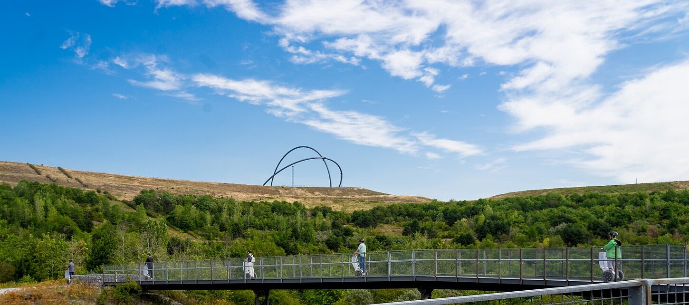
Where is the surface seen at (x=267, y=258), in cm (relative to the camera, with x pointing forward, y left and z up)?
(3756, 490, -676)

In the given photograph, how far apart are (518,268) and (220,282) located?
21151mm

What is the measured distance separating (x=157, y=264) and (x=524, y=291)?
43866mm

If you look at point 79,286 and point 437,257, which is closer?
point 437,257

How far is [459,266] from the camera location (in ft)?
91.2

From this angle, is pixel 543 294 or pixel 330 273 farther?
pixel 330 273

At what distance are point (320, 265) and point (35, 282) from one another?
37083 mm

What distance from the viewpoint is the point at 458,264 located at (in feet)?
91.4

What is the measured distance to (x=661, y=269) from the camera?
19703mm

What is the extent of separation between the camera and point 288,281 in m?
35.3

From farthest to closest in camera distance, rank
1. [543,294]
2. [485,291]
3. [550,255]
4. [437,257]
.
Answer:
1. [485,291]
2. [437,257]
3. [550,255]
4. [543,294]

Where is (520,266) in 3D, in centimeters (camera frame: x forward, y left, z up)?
(2512, -751, -486)

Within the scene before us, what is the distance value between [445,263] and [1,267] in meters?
64.0

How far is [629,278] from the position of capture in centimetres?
2055

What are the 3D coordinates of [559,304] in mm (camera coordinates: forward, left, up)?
(5523, -2025, -1427)

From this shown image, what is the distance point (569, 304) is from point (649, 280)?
780 millimetres

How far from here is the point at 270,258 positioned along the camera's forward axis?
37.2 metres

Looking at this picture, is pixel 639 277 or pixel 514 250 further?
pixel 514 250

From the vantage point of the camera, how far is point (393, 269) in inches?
1190

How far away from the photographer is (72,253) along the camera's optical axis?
74312mm

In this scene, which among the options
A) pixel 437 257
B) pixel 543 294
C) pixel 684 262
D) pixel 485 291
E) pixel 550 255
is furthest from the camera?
pixel 485 291

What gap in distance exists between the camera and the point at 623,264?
67.8 ft

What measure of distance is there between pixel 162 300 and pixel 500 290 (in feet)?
103
